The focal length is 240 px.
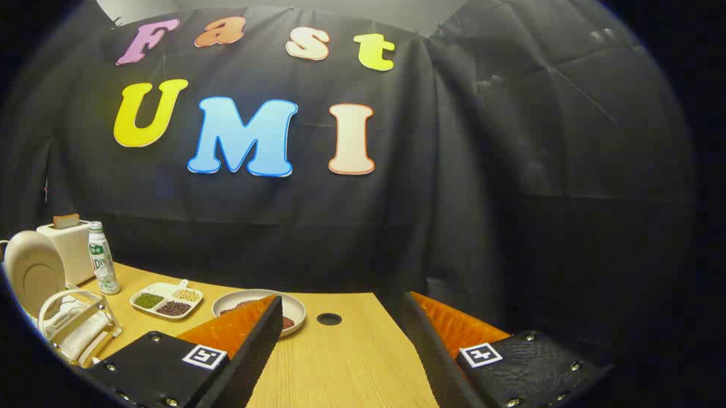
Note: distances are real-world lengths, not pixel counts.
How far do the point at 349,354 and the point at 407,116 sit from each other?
2.977ft

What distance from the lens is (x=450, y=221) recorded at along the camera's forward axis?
0.776 m

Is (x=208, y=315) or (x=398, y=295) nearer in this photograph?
(x=208, y=315)

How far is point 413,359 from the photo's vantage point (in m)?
0.292

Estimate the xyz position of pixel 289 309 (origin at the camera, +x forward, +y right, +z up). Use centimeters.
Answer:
(43.2, -14.5, -24.7)

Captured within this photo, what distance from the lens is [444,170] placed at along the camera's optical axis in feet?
2.743

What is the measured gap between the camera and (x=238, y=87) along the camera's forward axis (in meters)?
0.692

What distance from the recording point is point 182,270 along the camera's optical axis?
59.5 centimetres

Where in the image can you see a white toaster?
[67, 249]

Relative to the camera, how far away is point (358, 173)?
82.8 centimetres

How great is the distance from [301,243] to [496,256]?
1.963 ft

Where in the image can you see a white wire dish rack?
[77, 323]

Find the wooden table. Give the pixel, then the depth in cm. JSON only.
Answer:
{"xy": [340, 378], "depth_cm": 24.5}

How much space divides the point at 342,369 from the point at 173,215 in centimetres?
69.7

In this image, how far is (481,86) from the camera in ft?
2.253

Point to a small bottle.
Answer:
(103,260)

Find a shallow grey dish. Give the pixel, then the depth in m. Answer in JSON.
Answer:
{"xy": [295, 308], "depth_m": 0.434}

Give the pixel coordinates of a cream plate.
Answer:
[35,273]

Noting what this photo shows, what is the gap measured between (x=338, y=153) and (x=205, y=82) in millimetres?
605

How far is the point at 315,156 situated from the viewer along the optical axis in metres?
0.784

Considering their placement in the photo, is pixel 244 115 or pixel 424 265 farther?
pixel 424 265

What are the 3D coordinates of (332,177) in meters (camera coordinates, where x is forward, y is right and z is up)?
(0.798, -0.099, 0.102)
